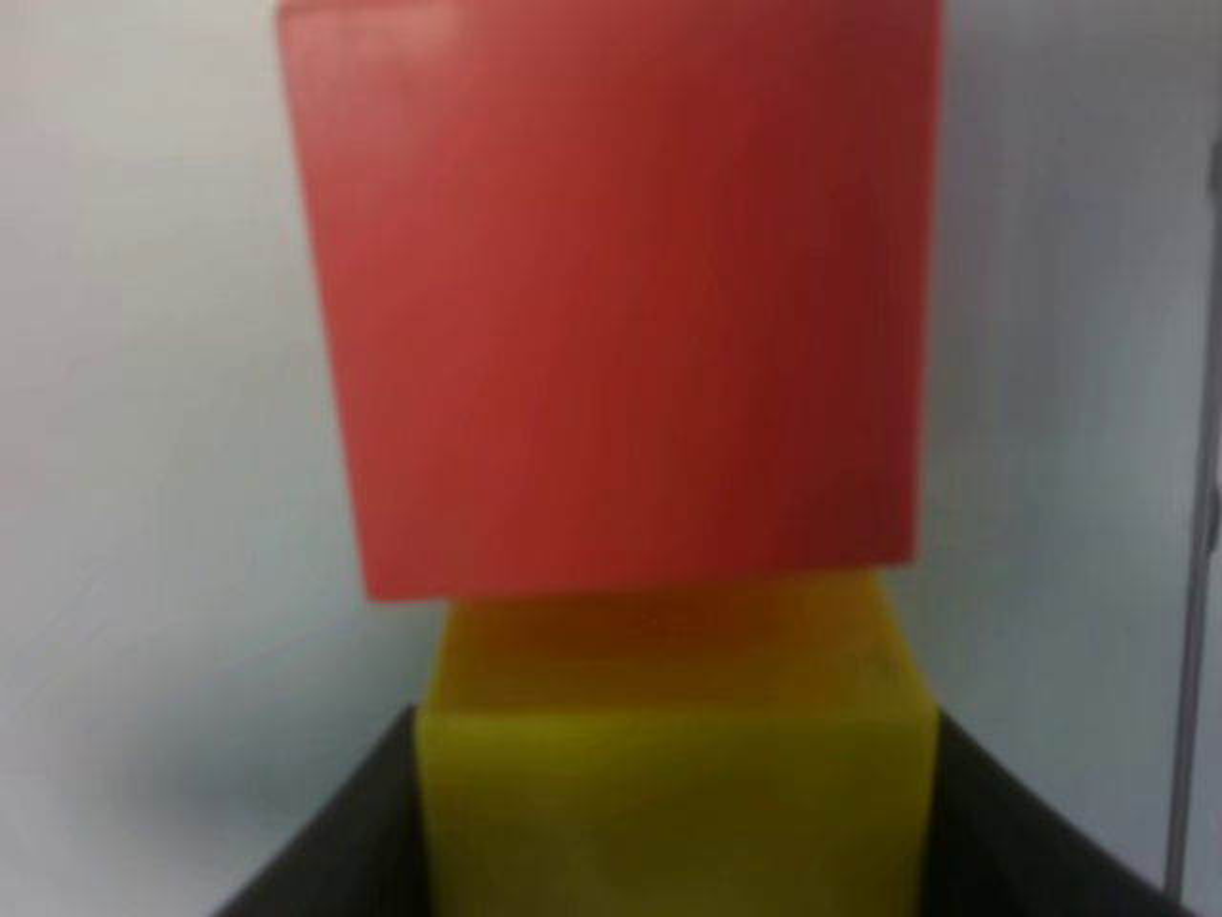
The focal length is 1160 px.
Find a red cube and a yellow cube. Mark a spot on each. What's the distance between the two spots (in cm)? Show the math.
Red cube: pixel (611, 287), depth ~ 8.0 cm
Yellow cube: pixel (678, 726), depth ~ 9.2 cm
Gap across the image ~ 3.3 cm
Depth gap = 9.2 - 8.0 = 1.2 cm
Straight-line distance = sqrt(gap across the image**2 + depth gap**2) = sqrt(3.3**2 + 1.2**2) = 3.5 cm
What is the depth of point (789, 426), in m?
0.08
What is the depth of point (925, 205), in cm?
7.9
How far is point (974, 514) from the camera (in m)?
0.13
